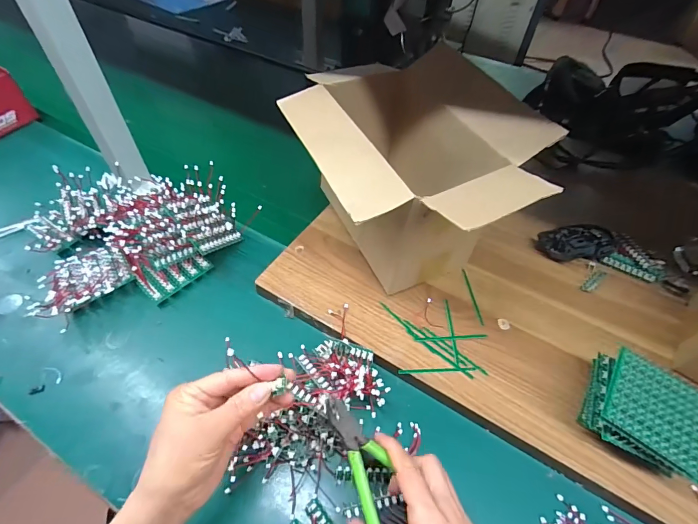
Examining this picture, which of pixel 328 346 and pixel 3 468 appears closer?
pixel 328 346

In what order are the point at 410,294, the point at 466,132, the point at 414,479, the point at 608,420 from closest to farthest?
the point at 414,479, the point at 608,420, the point at 466,132, the point at 410,294

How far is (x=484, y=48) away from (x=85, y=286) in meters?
2.32

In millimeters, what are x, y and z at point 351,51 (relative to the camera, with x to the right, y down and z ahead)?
(7, -507, 889)

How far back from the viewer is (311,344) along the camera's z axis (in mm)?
449

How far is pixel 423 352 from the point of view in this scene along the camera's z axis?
1.405ft

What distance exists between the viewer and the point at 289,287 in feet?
1.57

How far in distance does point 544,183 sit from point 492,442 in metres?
0.27

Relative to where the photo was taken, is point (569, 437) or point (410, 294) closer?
point (569, 437)

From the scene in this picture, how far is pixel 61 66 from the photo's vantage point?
0.46m

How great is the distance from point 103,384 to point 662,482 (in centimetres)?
58.5

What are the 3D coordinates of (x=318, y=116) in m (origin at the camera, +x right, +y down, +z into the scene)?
(-0.036, -0.170, 0.430)

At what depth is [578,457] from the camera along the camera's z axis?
36.4cm

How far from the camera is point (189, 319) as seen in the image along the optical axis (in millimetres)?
474

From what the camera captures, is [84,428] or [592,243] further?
[592,243]

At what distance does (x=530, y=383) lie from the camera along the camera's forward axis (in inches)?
16.15

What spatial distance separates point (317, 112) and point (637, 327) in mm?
468

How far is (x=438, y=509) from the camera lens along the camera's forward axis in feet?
0.89

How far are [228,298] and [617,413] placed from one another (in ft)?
1.46

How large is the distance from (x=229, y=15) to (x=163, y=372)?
1.18m

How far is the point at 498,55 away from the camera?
2093 mm

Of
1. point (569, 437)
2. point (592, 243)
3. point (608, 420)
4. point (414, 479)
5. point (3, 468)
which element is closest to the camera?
point (414, 479)

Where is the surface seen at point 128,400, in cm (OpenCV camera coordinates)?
(-24.2, 15.2, 40.4)
